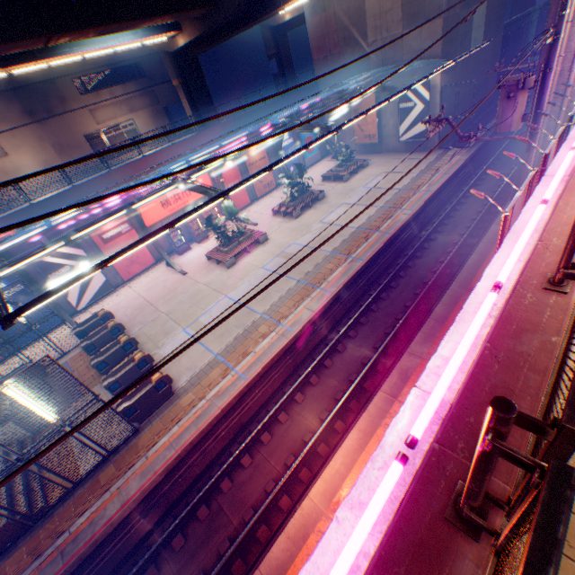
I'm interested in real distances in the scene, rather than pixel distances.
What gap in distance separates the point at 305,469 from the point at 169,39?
33.6 meters

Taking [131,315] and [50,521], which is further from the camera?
[131,315]

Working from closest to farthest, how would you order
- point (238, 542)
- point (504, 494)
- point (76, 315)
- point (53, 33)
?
1. point (504, 494)
2. point (238, 542)
3. point (53, 33)
4. point (76, 315)

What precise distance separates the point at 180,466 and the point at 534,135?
56.9ft

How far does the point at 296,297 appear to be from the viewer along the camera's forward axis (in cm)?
1523

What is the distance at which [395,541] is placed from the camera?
1849 mm

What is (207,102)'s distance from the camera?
31156 mm

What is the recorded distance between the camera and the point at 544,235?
3.64 metres

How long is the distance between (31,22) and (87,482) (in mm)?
21633

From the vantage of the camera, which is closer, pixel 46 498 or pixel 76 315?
pixel 46 498

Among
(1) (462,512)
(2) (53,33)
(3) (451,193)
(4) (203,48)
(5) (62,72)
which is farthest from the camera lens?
(5) (62,72)

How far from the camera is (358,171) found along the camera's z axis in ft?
89.4

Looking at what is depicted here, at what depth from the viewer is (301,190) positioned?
23.7 metres

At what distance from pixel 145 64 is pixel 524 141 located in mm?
43956

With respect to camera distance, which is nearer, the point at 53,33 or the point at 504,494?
the point at 504,494

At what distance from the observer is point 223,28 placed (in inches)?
901

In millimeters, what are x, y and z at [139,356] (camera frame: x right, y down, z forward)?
(-6651, 3093, 12938)

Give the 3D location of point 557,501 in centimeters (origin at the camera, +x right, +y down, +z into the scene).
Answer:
(84, 67, 90)

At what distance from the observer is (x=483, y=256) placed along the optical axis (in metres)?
13.9

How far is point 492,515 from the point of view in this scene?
1.82m

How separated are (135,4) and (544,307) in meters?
25.2

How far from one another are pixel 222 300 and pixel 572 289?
15441 millimetres

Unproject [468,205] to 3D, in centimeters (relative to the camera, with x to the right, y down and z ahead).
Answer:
(1256, -571, 1995)
